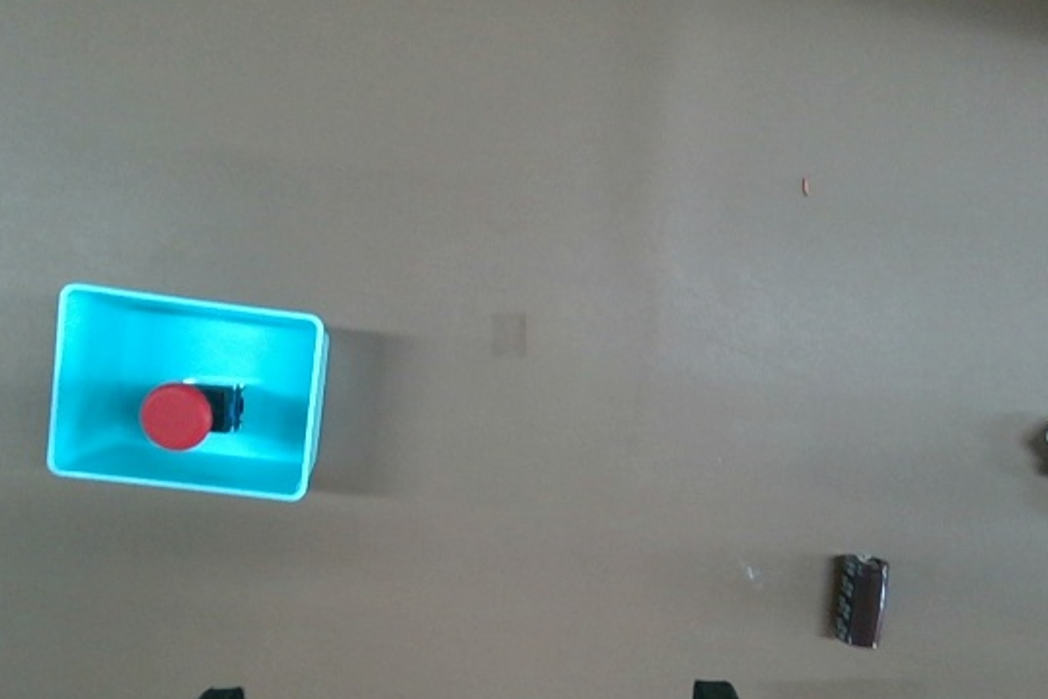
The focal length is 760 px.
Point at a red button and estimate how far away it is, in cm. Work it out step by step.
Location: (176, 417)
Opposite edges: (141, 416), (211, 416)
Apparent size = 211 - 141 = 70 px
Actual size ~ 3.8 cm
Distance from the camera = focal length * actual size / apparent size = 760 * 3.8 / 70 = 41.3 cm
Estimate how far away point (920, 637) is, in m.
0.568
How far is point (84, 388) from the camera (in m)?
0.445
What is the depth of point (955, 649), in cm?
57.1
